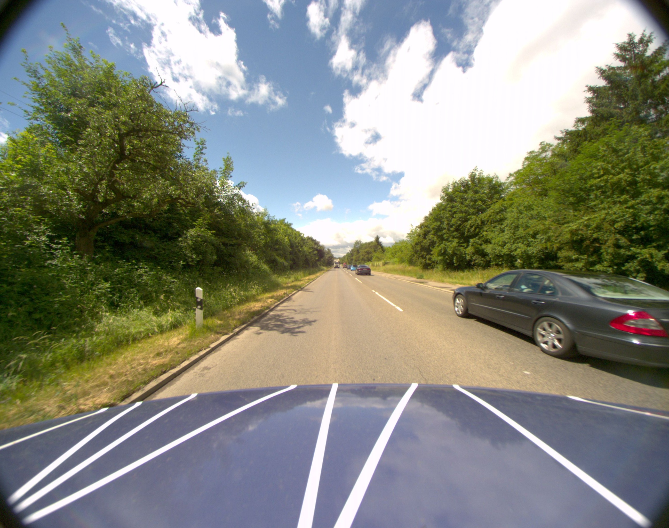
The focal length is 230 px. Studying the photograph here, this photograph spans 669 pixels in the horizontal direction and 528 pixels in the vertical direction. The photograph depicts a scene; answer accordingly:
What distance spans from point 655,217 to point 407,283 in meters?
13.3

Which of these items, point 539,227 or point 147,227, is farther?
point 539,227

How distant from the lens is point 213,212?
1321 centimetres

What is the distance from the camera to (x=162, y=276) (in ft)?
25.8

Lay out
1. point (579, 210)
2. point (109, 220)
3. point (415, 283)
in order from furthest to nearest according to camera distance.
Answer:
1. point (415, 283)
2. point (579, 210)
3. point (109, 220)

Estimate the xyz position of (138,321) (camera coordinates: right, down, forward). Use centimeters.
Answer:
(-527, 146, 628)

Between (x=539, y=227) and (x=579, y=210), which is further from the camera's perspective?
(x=539, y=227)

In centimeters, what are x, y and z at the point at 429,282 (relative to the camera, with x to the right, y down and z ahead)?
(792, 136, 1982)

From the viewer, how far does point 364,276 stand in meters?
29.7

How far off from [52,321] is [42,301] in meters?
0.95

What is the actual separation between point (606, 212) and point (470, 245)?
10.1m

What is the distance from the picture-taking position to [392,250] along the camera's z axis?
7114cm

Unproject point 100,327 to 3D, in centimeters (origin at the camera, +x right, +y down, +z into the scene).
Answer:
(-540, 139, 539)

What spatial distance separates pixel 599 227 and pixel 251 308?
15.2 m

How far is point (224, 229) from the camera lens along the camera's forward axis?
525 inches

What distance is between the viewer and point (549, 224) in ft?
47.3

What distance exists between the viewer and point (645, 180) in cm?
940

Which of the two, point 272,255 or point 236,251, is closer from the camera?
point 236,251

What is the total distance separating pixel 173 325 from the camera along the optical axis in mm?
6173

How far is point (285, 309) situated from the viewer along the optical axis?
8.96m

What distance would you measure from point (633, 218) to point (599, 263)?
2.26m

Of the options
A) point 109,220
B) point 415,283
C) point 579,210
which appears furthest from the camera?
point 415,283

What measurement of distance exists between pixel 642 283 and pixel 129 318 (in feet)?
64.1
